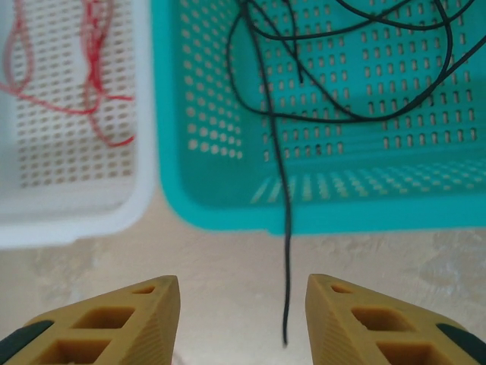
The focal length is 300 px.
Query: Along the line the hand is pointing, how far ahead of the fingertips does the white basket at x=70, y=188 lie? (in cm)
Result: 20.2
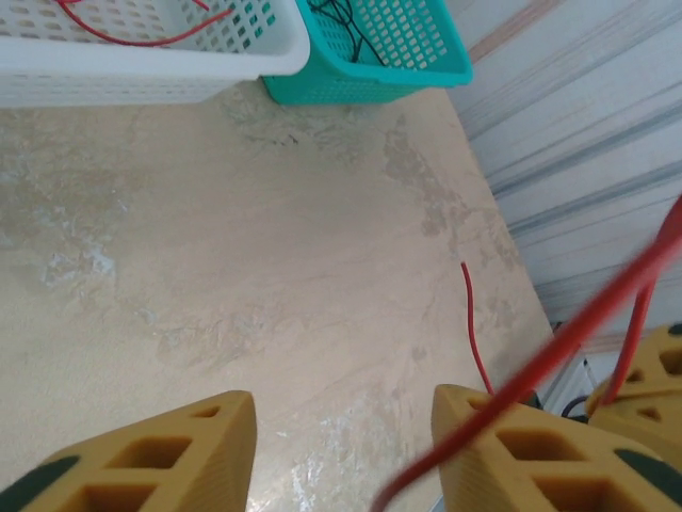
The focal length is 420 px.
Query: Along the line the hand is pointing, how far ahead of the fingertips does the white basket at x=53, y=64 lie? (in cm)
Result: 13.0
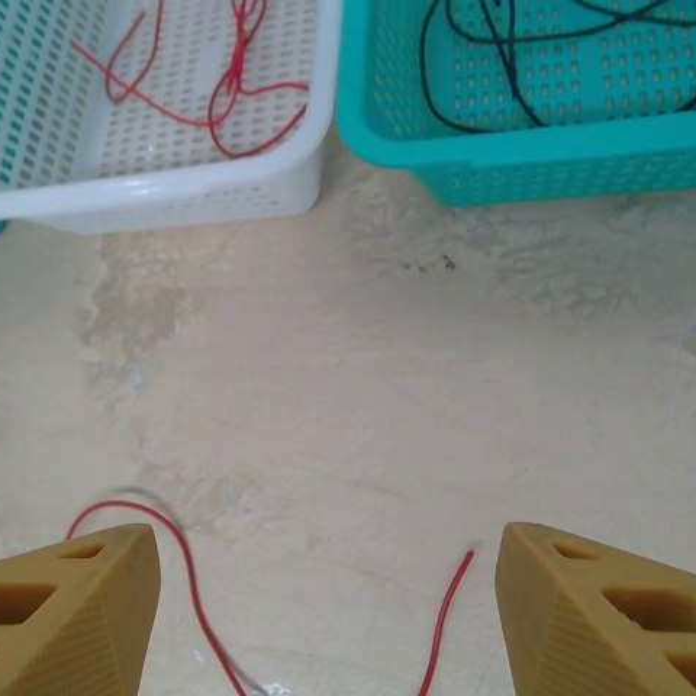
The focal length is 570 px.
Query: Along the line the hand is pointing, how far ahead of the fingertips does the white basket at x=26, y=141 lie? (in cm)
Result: 35.4
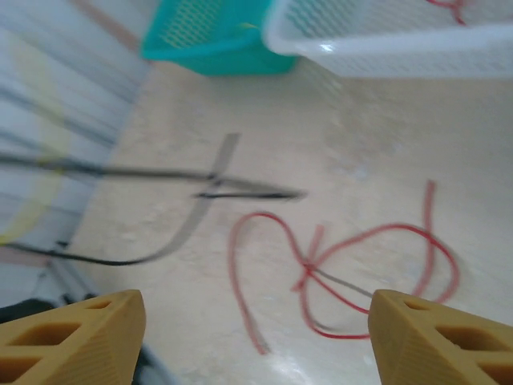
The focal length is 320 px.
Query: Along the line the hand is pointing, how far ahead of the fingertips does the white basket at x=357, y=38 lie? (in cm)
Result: 21.6
